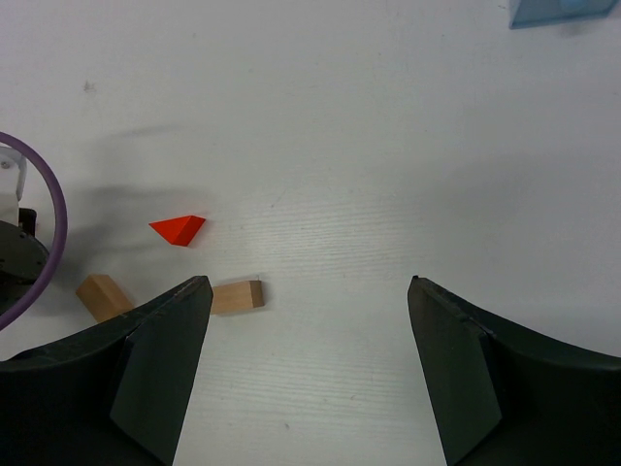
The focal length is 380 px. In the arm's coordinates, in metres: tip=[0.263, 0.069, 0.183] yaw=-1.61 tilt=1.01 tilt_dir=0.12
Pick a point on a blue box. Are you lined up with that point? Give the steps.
Blue box: at (541, 16)
Spot straight below the gripper: (364, 285)
Offset right in the image ≈ 0.151 m
Offset up in the image ≈ 0.213 m
Image right, in the arm's axes = (cos(yaw), sin(yaw)) = (cos(-1.61), sin(-1.61)) = (-0.039, -0.999)
Image up, in the arm's axes = (-sin(yaw), cos(yaw)) = (0.999, -0.039)
Move = offset right · image right + offset up · image up = 0.151 · (-0.039, -0.999) + 0.213 · (0.999, -0.039) = (0.207, -0.159) m
Target = tip + move = (0.263, 0.069) + (0.207, -0.159) = (0.470, -0.090) m
Distance to move = √(0.207² + (-0.159)²) = 0.261 m
Lined up (within 0.02 m)? 0.261 ≥ 0.02, so no
